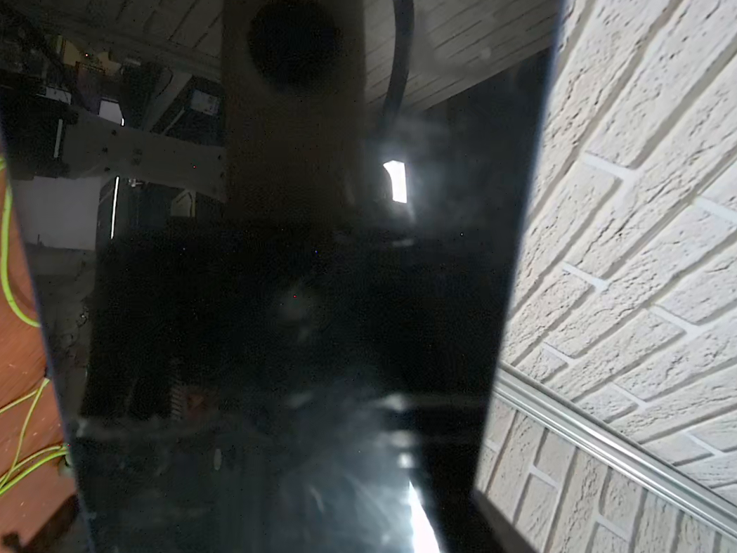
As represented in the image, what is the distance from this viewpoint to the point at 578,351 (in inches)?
27.49

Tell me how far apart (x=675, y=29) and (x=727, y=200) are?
0.496 ft

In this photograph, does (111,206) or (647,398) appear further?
(647,398)

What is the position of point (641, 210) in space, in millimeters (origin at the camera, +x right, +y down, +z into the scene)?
(246, -60, 491)

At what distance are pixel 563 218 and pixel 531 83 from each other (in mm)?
510

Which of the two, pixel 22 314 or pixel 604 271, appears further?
pixel 604 271

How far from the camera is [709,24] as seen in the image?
355 millimetres

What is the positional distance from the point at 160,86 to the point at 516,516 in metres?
0.785

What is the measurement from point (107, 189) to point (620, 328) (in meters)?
0.654

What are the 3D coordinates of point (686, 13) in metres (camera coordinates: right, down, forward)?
(0.211, -0.170, 0.356)

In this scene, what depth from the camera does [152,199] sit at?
2.37 inches

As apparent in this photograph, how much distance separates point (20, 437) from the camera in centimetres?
23.4

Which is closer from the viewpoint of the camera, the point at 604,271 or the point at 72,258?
the point at 72,258

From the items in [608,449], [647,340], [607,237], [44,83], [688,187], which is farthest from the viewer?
[608,449]

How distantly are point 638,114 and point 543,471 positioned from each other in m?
0.517

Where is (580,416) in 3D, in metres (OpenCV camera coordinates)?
(0.304, 0.190, 0.796)

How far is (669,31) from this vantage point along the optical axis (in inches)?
14.46

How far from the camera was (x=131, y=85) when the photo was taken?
0.054 m

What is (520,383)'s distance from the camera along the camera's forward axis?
0.803 m

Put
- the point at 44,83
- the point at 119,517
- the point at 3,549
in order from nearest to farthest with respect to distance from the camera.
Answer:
the point at 44,83, the point at 119,517, the point at 3,549

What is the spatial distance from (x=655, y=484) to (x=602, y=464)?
0.064m

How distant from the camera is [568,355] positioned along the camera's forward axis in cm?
71.7

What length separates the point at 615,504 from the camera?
2.505 ft
